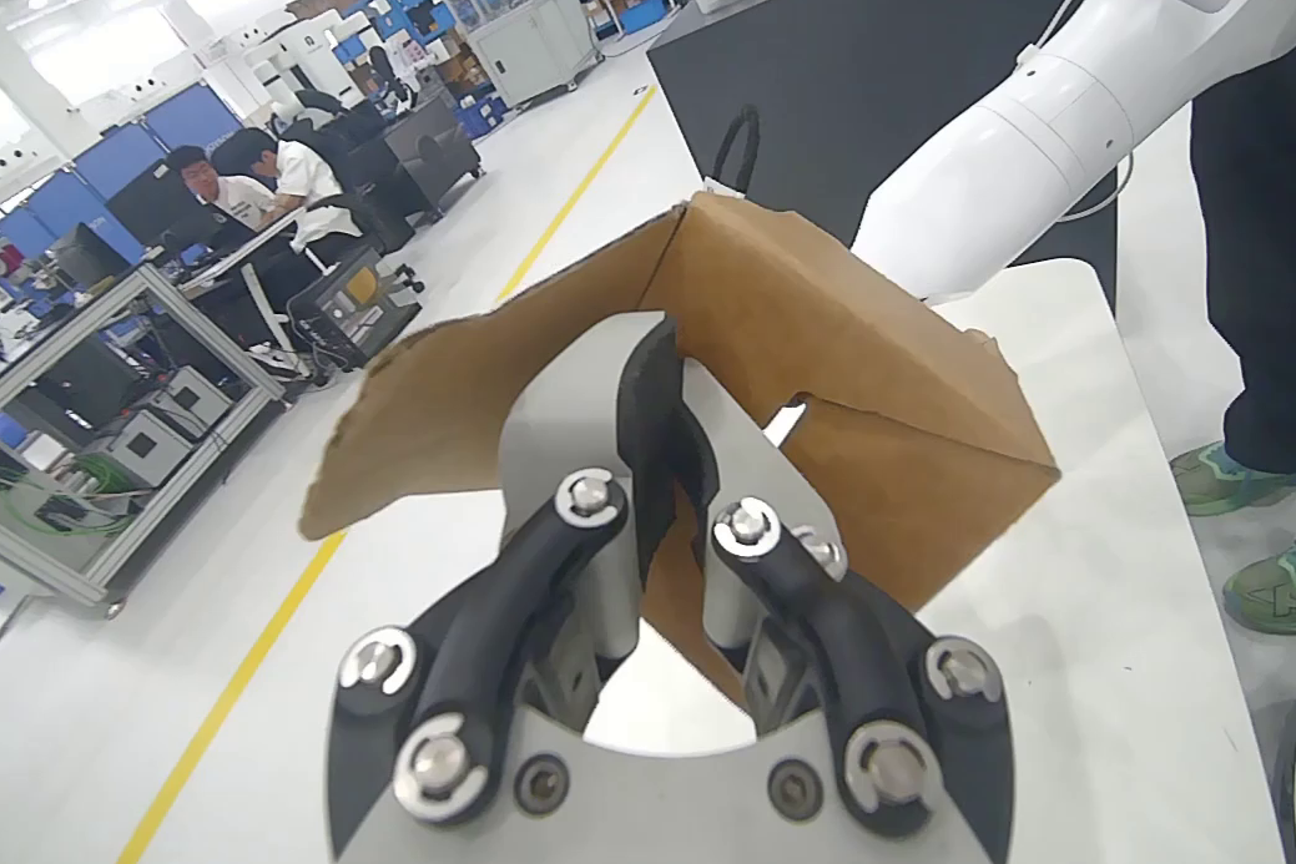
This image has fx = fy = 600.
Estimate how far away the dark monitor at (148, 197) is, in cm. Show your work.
Physical size ≈ 24.1 cm
Opposite edges: (135, 179), (171, 227)
Size in the image = √((171 - 135)² + (227 - 179)²) = 60 px
Depth = focal length × physical size / size in the image = 600 × 24.1 / 60 = 241.0 cm
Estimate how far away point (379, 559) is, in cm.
179.7
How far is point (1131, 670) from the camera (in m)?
0.33
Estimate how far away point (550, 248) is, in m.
3.00
